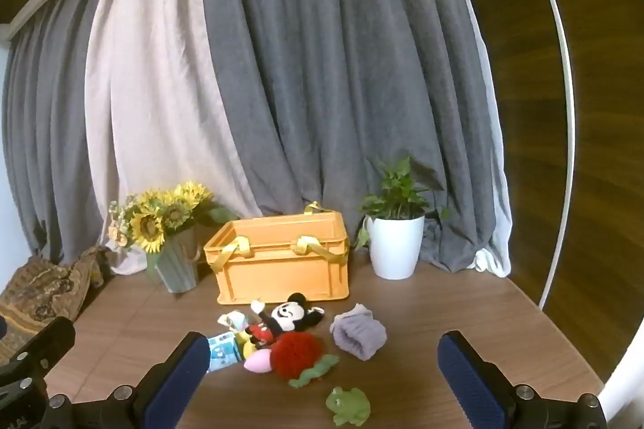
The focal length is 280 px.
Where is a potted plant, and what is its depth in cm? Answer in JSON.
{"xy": [392, 229], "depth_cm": 57.7}
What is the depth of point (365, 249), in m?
0.804
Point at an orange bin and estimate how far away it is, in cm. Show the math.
Position in the image: (265, 259)
Edges: (207, 259), (348, 252)
Size in pixels = √((348 − 207)² + (259 − 252)²) = 141 px
True size ≈ 28.6 cm
Depth = focal length × true size / size in pixels = 280 × 28.6 / 141 = 56.8 cm
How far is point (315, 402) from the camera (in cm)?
35.2
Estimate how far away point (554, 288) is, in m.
0.415
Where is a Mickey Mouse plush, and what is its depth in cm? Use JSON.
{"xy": [292, 316], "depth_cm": 47.3}
